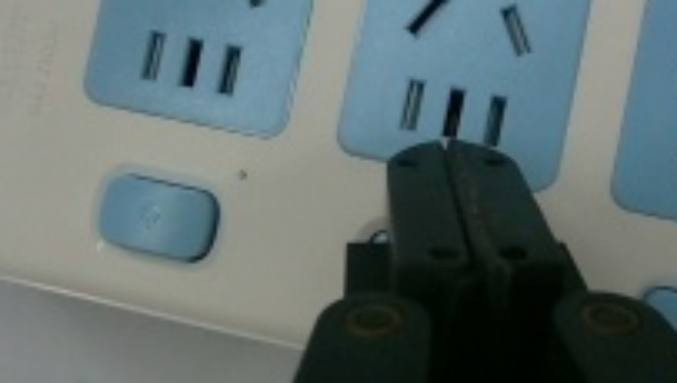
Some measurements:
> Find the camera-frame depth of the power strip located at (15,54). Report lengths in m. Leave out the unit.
0.119
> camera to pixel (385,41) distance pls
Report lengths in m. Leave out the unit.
0.110
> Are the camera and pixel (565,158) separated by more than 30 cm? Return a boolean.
False
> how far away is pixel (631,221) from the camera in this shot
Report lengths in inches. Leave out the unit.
4.1
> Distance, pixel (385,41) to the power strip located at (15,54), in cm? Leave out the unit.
6.0
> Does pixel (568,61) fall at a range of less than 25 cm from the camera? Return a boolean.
True
